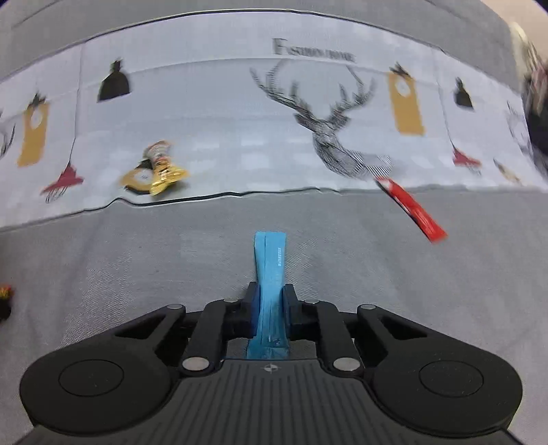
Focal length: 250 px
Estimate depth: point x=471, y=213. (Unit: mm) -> 276
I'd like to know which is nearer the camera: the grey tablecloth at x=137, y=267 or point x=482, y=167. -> grey tablecloth at x=137, y=267
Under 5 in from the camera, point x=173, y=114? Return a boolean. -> false
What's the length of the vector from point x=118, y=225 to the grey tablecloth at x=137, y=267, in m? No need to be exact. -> 0.07
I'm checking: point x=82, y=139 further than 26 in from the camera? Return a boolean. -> false
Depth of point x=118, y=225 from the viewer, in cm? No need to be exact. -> 22
